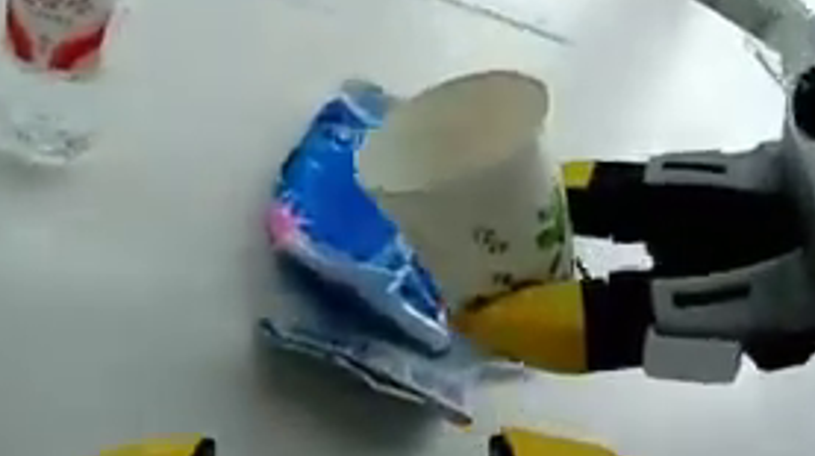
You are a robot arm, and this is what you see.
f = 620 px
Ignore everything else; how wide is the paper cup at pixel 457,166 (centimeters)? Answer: Around 5.4 centimeters across.
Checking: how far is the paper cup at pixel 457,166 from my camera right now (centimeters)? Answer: About 18.2 centimeters from the camera.
